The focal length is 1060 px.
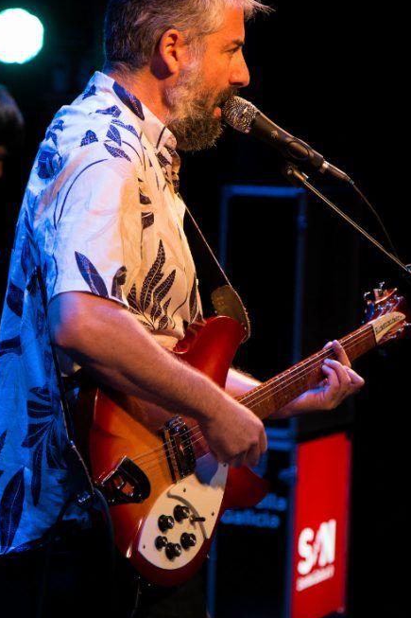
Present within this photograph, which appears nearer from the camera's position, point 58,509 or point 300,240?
point 58,509

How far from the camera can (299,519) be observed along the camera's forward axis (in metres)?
4.31

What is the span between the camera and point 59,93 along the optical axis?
5.08 m

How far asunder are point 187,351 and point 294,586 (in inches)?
100

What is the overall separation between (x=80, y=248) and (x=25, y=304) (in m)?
0.24

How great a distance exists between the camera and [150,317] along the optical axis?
1.92 meters

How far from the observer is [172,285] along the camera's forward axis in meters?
1.94

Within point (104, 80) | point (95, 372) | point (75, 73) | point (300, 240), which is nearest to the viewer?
point (95, 372)

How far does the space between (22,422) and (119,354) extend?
0.30m

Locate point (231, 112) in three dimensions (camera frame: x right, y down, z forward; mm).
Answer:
(55, -412, 2231)

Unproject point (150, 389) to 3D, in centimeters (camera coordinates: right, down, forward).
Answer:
(-9, 13, 172)

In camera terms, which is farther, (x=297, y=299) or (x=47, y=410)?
(x=297, y=299)

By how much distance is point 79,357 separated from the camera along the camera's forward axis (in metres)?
1.70

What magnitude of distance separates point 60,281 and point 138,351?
0.17 meters

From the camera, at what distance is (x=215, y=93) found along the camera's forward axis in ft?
6.94

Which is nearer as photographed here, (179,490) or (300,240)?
(179,490)

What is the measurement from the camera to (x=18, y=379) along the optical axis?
75.0 inches

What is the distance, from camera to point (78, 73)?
5.07m

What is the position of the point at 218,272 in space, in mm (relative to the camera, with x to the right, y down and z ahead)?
(29, -81, 2325)

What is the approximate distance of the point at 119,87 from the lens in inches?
79.5

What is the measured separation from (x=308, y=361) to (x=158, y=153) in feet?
2.09

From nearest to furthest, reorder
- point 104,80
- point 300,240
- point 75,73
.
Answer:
point 104,80
point 300,240
point 75,73

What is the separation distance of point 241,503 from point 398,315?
0.80 m
